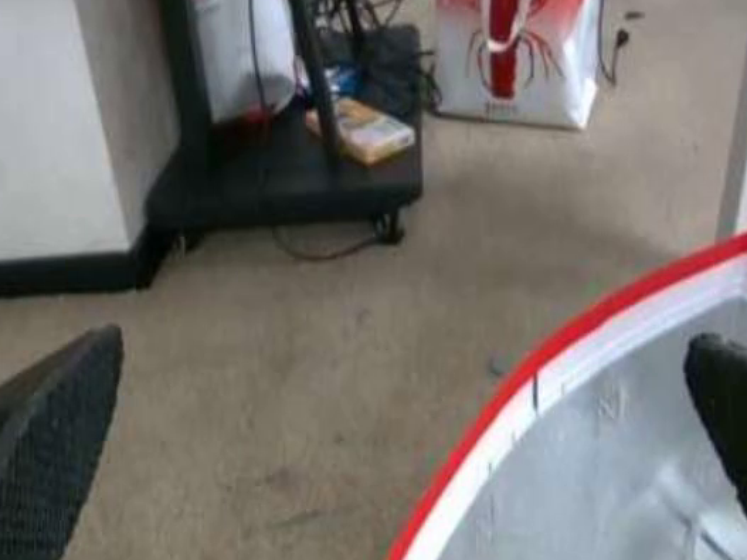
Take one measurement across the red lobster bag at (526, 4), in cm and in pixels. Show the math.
Actual size ~ 27.0 cm
Edge pixels: (439, 1), (599, 7)
Apparent size = sqrt((599 - 439)**2 + (7 - 1)**2) = 160 px
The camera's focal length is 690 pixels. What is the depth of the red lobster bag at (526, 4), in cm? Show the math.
Depth = focal length * actual size / apparent size = 690 * 27.0 / 160 = 116.4 cm
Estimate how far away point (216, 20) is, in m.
1.016
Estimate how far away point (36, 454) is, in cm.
8.6
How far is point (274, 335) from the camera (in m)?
0.867
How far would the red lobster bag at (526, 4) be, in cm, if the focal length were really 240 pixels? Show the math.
Depth = focal length * actual size / apparent size = 240 * 27.0 / 160 = 40.5 cm
